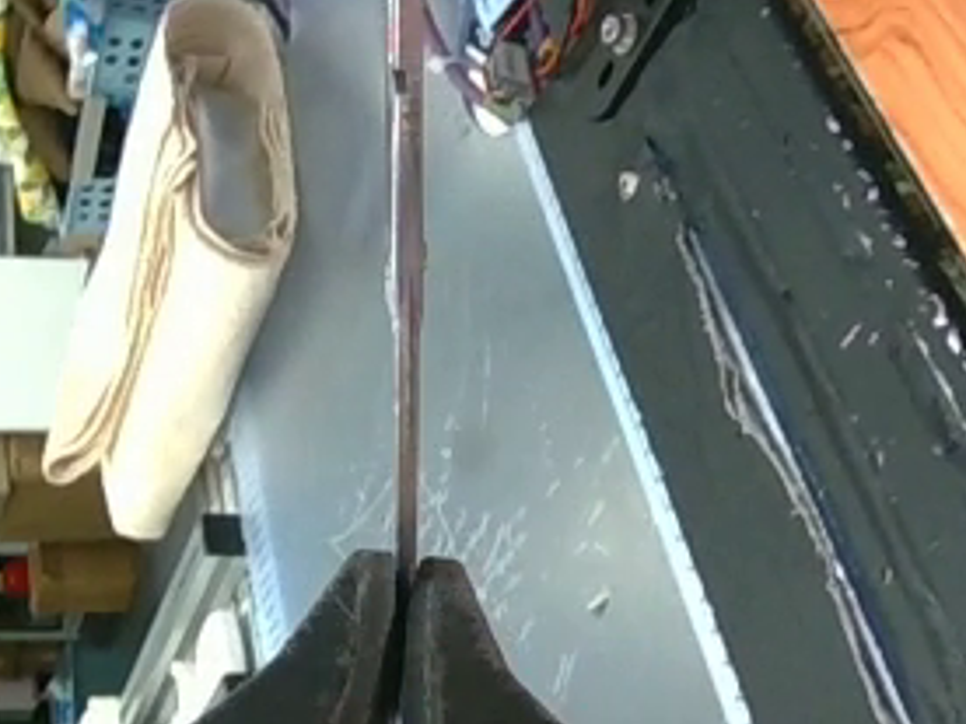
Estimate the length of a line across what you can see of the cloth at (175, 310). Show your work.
Actual size ~ 35.3 cm
Endpoints: (116, 523), (258, 11)
Size in pixels = sqrt((258 - 116)**2 + (523 - 11)**2) = 531 px
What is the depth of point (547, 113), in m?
0.517
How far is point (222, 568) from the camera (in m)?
0.823
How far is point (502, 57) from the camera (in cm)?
53.9
